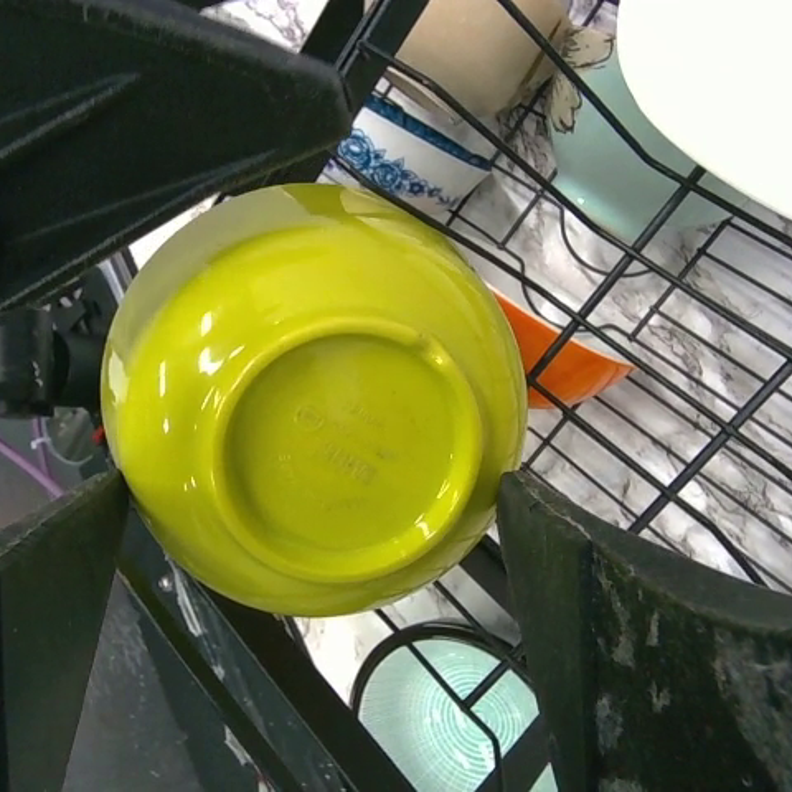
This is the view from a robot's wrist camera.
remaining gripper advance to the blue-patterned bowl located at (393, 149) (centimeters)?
21.6 cm in the pointing direction.
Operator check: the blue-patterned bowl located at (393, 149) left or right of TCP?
Confirmed: right.
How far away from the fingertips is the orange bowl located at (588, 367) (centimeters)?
My estimate: 17.6 cm.
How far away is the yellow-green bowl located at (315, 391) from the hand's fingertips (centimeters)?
Around 2.9 cm, I'd say.
